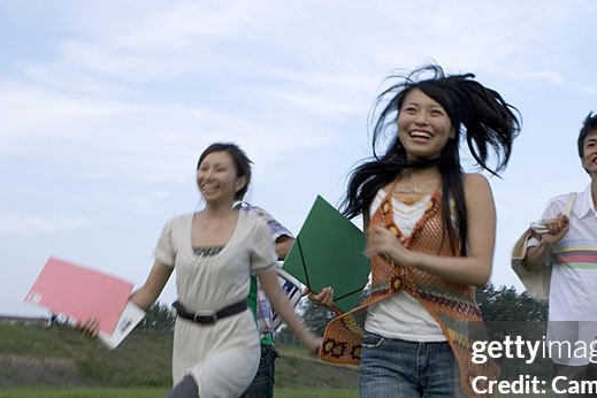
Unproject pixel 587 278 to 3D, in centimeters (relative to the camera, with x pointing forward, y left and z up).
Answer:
(464, -144, -40)

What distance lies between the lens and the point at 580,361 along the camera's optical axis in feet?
15.0

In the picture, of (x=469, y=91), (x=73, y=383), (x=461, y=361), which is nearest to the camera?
(x=461, y=361)

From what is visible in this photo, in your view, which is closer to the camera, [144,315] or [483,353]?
[483,353]

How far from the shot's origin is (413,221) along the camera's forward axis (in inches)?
148

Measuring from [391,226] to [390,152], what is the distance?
0.47 m

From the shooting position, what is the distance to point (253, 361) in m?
4.62

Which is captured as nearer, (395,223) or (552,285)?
(395,223)

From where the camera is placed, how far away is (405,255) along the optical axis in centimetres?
344

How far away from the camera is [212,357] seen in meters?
4.49

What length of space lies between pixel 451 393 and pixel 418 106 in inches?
47.0

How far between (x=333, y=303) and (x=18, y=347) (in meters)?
19.8

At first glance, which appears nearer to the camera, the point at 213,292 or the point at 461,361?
the point at 461,361

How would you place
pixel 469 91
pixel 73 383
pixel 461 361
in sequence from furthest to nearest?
pixel 73 383, pixel 469 91, pixel 461 361

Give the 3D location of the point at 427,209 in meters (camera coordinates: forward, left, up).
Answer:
(3.75, -0.51, -0.04)

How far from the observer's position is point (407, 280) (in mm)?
3607

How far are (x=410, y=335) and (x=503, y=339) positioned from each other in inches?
27.8

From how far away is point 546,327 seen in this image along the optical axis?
4.73 metres

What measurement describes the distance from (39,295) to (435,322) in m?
2.11

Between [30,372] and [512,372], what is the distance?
19.0 m

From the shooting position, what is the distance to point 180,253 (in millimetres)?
4726

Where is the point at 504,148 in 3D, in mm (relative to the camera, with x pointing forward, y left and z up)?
(4229, -929, 225)

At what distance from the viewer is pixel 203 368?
442 cm
